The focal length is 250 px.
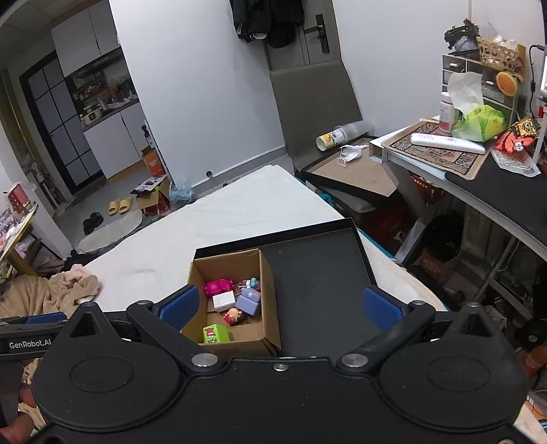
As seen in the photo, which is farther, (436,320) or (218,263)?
(218,263)

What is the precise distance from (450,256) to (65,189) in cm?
385.6

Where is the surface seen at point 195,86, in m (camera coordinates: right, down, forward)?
(-0.556, -0.906, 1.410)

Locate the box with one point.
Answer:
[235,296]

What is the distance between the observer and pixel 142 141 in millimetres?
2390

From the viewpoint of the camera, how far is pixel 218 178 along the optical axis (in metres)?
1.819

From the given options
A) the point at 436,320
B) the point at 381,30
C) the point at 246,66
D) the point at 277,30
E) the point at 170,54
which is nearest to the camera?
the point at 436,320

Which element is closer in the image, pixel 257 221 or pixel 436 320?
pixel 436 320

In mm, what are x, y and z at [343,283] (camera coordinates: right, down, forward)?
(132, 123, 516)

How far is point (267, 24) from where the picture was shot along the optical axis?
40.09 inches

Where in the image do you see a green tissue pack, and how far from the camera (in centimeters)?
(478, 122), 35.8 centimeters

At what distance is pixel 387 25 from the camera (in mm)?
652

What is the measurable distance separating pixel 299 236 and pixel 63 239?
80.07 inches

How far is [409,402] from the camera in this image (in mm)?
38

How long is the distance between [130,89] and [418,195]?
2932 millimetres

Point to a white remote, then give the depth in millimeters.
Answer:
(448, 144), 411 millimeters

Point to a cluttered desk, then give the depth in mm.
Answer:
(495, 177), 330 mm

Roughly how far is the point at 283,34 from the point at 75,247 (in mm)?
2233

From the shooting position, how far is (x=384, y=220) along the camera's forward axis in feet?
2.766

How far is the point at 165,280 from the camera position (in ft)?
2.065

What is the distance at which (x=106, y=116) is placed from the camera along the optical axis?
2048 mm
